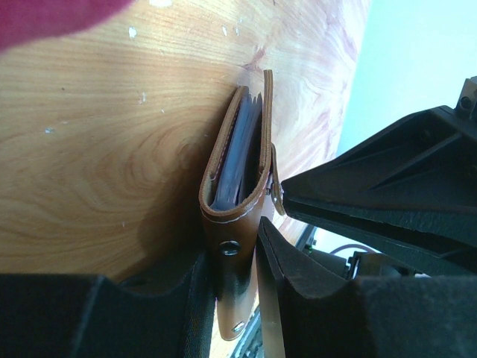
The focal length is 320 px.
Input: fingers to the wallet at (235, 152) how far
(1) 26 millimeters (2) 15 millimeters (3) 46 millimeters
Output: (3) 46 millimeters
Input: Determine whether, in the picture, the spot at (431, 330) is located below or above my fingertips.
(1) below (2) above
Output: (1) below
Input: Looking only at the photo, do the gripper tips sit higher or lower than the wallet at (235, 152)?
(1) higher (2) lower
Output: (2) lower
